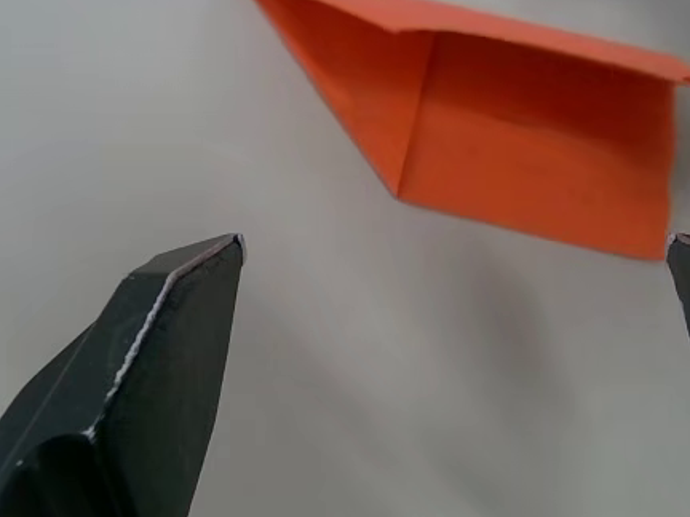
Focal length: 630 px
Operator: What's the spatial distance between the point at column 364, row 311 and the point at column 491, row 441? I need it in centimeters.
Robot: roughly 4.0 centimeters
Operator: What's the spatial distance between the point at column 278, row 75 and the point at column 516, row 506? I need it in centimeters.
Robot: roughly 12.6 centimeters
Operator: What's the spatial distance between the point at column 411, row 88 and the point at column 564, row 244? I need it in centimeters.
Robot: roughly 6.3 centimeters
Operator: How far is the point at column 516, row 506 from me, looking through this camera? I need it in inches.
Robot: roughly 5.1 inches
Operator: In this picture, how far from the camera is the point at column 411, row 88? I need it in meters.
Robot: roughly 0.178 meters
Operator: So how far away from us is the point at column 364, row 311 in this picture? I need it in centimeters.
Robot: roughly 14.7 centimeters
